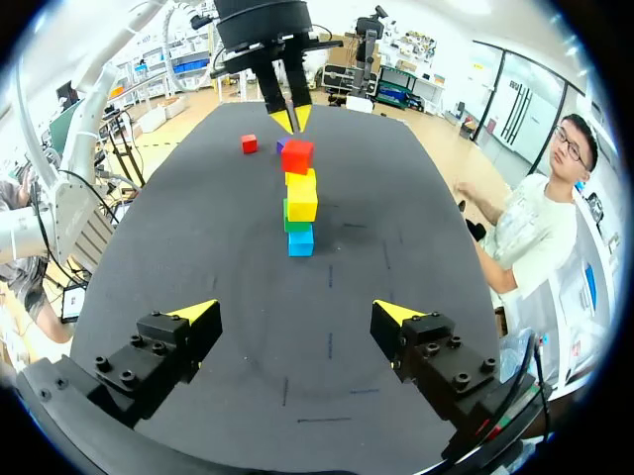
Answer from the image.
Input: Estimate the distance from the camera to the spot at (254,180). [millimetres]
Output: I'd say 362 mm.
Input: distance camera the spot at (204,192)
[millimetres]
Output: That's 337 mm.
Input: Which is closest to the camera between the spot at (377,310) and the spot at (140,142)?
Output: The spot at (377,310), it seems.
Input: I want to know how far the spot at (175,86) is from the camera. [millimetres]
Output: It's roughly 2768 mm from the lens.
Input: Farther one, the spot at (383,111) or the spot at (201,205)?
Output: Farther: the spot at (383,111)
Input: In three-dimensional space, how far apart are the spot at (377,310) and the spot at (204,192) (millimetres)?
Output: ~340 mm
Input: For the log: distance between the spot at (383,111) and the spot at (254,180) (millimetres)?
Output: About 3147 mm.
